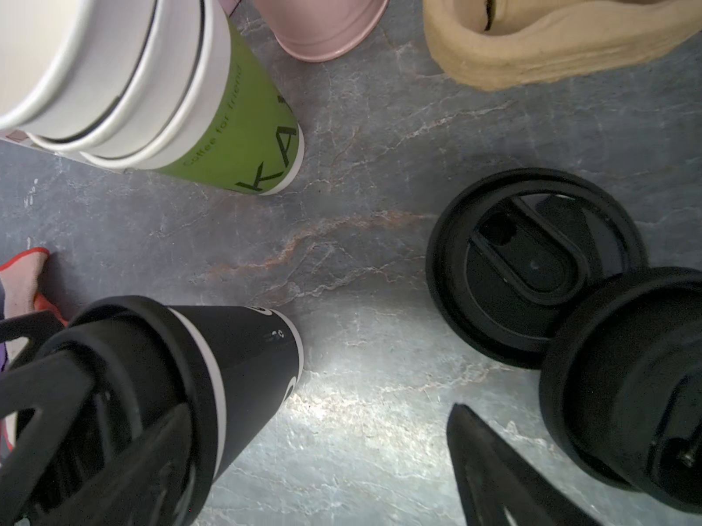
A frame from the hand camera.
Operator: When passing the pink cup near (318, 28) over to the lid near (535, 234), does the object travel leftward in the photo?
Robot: No.
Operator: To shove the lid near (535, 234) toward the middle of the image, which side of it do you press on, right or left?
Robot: Right.
